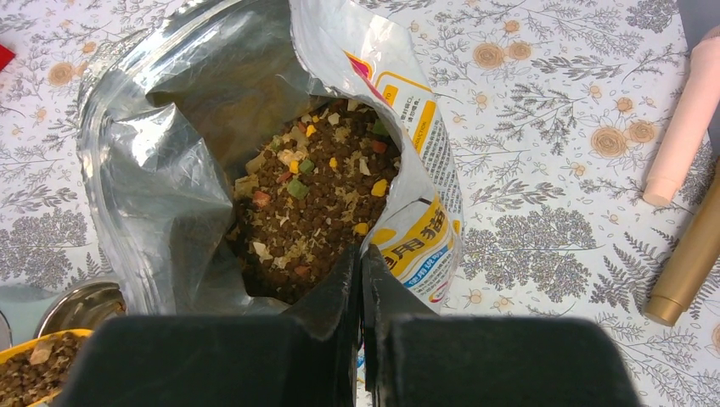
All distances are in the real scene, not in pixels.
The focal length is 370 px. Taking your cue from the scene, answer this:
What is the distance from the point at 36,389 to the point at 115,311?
93mm

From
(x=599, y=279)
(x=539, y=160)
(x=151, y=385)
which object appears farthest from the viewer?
(x=539, y=160)

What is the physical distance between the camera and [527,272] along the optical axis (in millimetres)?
402

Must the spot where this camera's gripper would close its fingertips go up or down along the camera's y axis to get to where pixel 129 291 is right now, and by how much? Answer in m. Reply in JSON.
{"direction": "down", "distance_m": 0.020}

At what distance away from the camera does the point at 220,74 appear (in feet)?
0.733

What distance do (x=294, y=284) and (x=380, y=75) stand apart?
159mm

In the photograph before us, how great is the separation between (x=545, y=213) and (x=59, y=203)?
612mm

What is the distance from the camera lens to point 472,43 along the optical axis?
48.7cm

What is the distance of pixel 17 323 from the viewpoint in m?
0.382

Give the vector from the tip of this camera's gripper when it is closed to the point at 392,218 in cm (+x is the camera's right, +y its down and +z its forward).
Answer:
(1.3, -1.4, 0.4)

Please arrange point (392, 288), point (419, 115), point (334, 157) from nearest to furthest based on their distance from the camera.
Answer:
point (392, 288) → point (419, 115) → point (334, 157)

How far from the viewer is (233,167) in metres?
0.304

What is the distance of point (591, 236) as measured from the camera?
406 millimetres

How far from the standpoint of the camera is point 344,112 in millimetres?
320

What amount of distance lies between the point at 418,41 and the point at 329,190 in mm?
315

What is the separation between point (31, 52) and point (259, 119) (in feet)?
1.705

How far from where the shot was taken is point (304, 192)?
0.293m

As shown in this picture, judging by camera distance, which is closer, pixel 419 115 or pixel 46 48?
pixel 419 115

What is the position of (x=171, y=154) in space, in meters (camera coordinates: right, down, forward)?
(-0.112, -0.031, 0.213)

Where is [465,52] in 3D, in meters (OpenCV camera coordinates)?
(0.135, -0.206, 0.484)

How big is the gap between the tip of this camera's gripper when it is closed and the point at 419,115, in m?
0.090

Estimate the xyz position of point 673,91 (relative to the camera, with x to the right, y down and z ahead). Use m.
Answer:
(0.377, -0.141, 0.442)

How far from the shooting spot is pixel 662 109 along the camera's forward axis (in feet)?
1.432

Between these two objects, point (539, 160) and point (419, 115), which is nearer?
point (419, 115)

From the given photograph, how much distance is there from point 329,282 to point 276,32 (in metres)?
0.174

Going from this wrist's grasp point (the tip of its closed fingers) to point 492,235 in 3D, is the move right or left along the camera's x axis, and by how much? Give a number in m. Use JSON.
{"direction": "right", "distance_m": 0.148}
